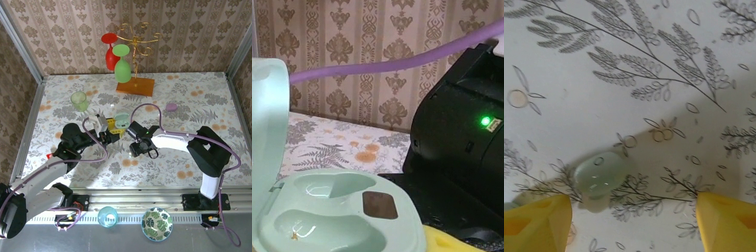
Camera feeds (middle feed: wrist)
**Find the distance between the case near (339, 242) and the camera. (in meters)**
0.073 meters

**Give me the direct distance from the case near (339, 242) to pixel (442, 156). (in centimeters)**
11.2 centimeters

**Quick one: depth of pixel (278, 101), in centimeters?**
9.9 centimeters

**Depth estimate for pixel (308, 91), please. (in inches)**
33.5 inches

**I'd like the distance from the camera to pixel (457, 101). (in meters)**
0.180 meters

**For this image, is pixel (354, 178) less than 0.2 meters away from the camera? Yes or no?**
yes

